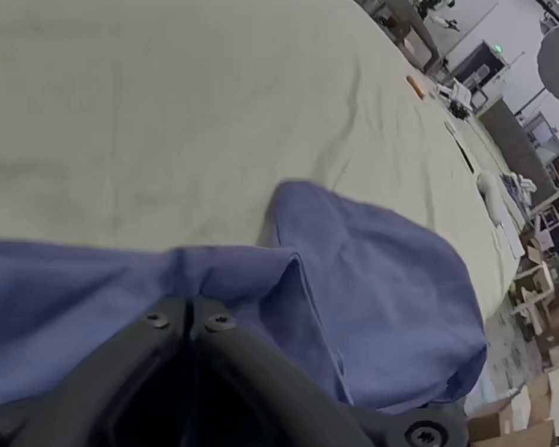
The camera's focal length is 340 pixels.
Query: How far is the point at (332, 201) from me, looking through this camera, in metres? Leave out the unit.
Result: 0.252
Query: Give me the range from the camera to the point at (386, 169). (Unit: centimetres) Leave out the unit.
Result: 38.9
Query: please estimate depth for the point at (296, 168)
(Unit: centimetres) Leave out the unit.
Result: 26.7
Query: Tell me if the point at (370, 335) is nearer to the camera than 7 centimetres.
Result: no
